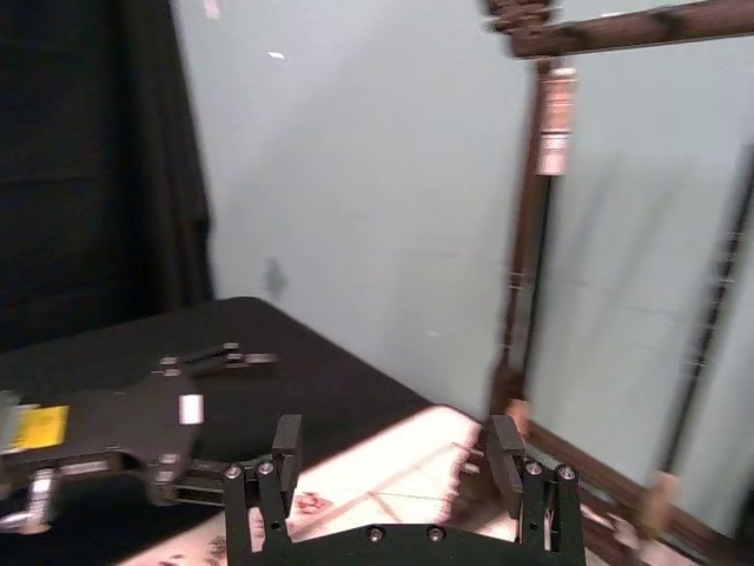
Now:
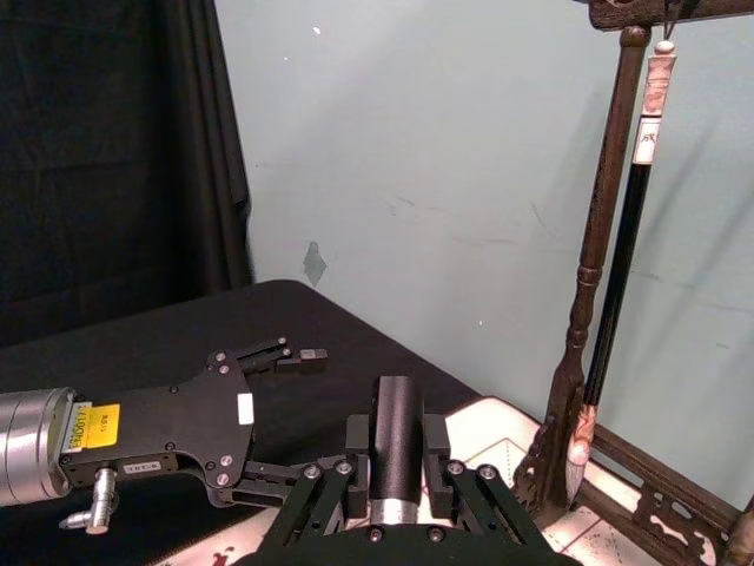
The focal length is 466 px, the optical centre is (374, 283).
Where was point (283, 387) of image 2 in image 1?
[239, 399]
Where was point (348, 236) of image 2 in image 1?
[307, 252]
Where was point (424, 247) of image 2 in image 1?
[378, 261]
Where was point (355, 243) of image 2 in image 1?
[313, 259]
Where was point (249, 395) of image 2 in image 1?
[197, 397]
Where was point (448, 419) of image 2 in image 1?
[400, 426]
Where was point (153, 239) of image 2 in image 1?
[113, 257]
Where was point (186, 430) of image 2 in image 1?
[131, 430]
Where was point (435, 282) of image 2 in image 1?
[389, 295]
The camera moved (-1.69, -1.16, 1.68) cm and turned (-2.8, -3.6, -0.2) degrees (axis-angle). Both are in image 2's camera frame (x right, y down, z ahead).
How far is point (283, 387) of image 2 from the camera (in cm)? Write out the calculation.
In image 1: (239, 399)
Lens distortion: small
Without the rotation = (239, 399) rotated by (2.8, 3.6, 0.2) degrees = (271, 373)
Shift in y = 373 - 387 = -14 px
Pixels from centre = 373 - 283 = 90 px
Depth = (focal length · move down - pixels from centre · move ahead) / shift = (466 · (-1.16) - 90 · 1.68) / (-14) = (-540.56 - 151.2) / (-14) = -691.76 / (-14) = 49.4 cm
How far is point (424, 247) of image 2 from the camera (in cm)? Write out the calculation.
In image 1: (378, 261)
Lens distortion: small
Without the rotation = (378, 261) rotated by (2.8, 3.6, 0.2) degrees = (408, 238)
Shift in x = 408 - 424 = -16 px
Pixels from centre = 408 - 374 = 34 px
Depth = (focal length · move right - pixels from centre · move ahead) / shift = (466 · (-1.69) - 34 · 1.68) / (-16) = (-787.54 - 57.12) / (-16) = -844.66 / (-16) = 52.8 cm
